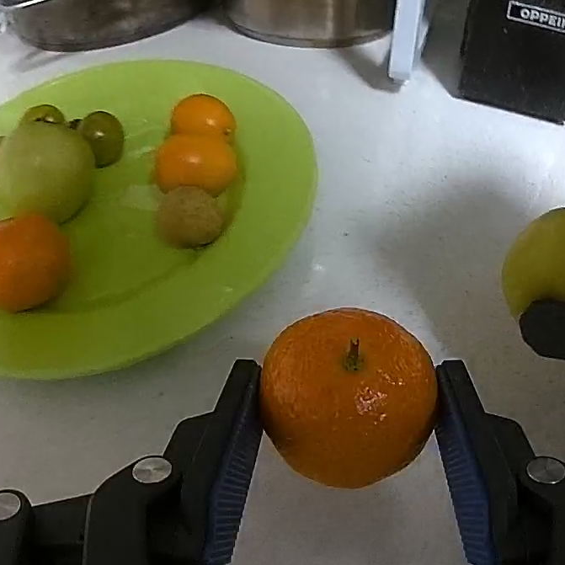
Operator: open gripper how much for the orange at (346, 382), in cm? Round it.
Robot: 4 centimeters
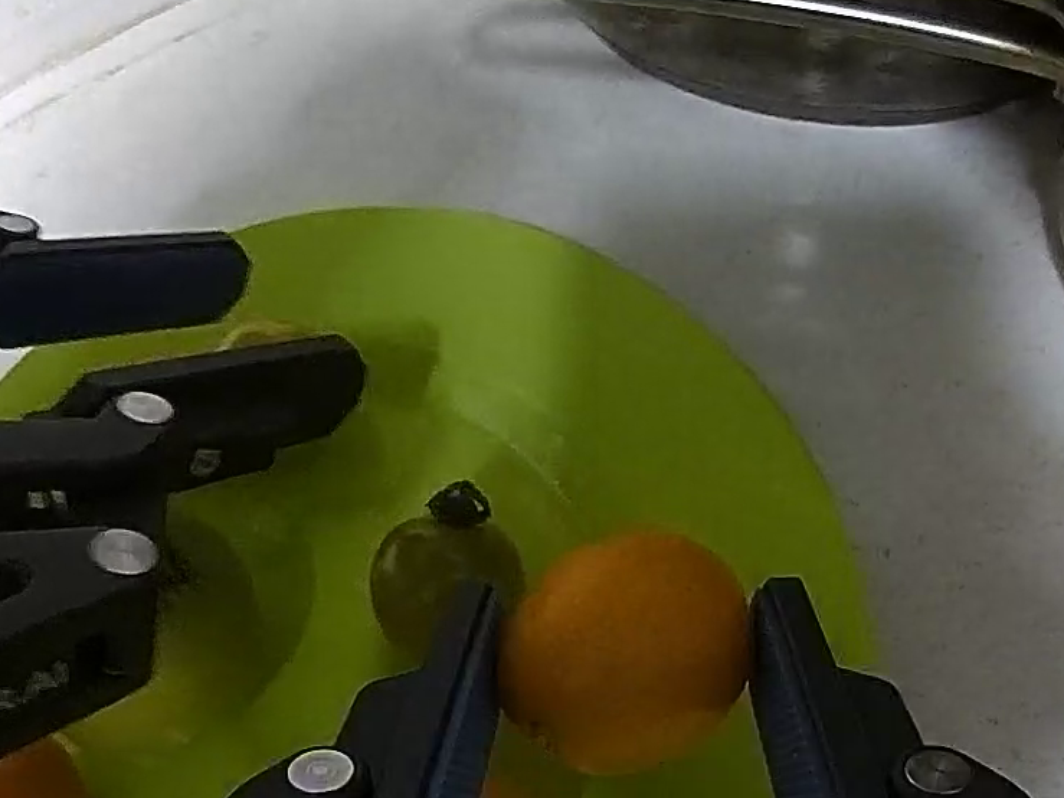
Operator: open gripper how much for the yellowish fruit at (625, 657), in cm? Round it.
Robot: 3 centimeters
